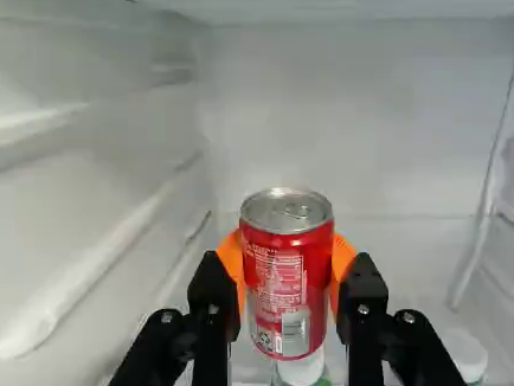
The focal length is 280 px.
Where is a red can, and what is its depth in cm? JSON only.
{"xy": [286, 223], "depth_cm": 15.3}
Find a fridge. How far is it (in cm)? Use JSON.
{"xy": [128, 63], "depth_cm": 20.3}
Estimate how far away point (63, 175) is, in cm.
14.9
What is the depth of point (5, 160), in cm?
11.8
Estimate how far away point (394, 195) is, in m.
0.381
